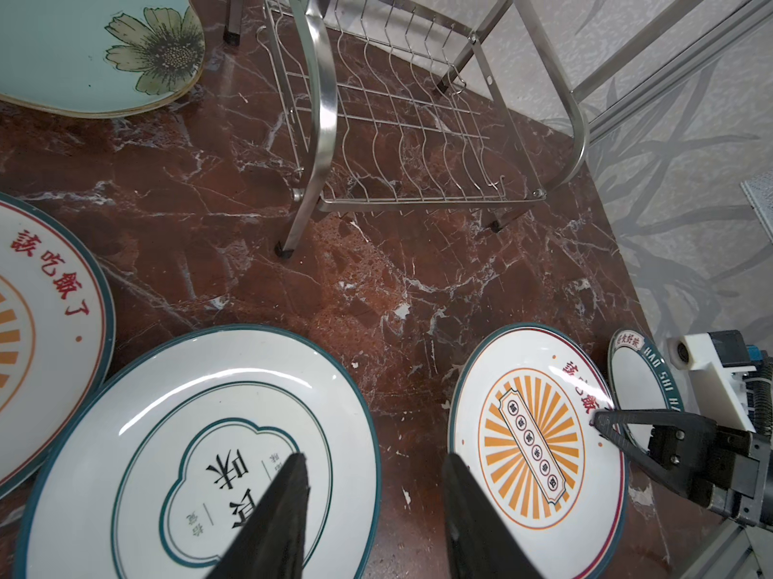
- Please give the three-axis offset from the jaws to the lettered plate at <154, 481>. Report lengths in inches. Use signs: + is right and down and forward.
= -5.4, 4.0, 2.7
